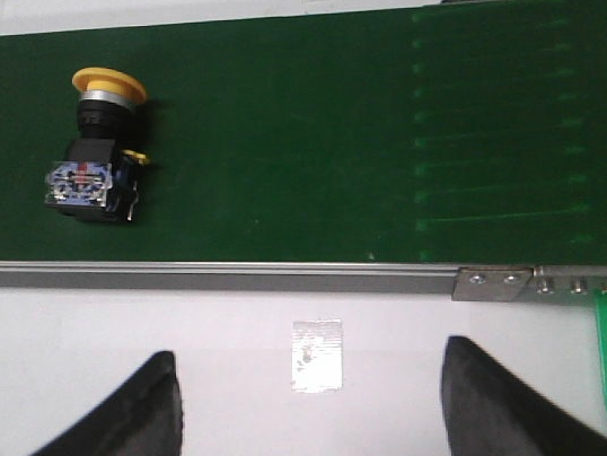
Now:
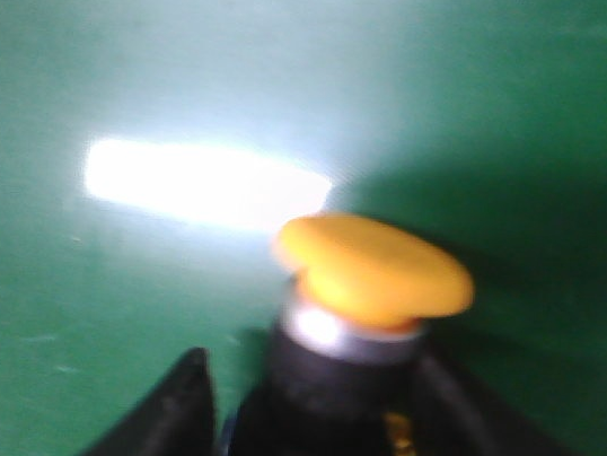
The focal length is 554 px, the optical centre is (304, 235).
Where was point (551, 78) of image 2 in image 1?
[421, 41]
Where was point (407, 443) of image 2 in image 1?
on the gripper
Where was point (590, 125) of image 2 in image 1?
[440, 55]
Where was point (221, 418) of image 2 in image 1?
on the gripper
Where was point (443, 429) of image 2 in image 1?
on the gripper
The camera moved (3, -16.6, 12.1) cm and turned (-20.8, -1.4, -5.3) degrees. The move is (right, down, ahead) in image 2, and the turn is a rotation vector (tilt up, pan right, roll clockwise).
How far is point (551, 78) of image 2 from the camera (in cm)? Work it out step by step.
Match in image 1: (421, 41)
Lens distortion: small
Corrected for the turn = (421, 41) rotated by (20.8, 1.4, 5.3) degrees = (496, -217)
Parallax in y = -217 - 78 = -295 px
Pixels from centre = -217 - 235 = -452 px
Depth = (focal length * move down - pixels from centre * move ahead) / parallax = (554 * (-16.6) - (-452) * 12.1) / (-295) = (-9196.4 - (-5469.2)) / (-295) = -3727.2 / (-295) = 12.6 cm
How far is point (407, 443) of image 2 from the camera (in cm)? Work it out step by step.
Match in image 1: it moves with the camera, so can't triangulate
Depth ≈ 10.7 cm
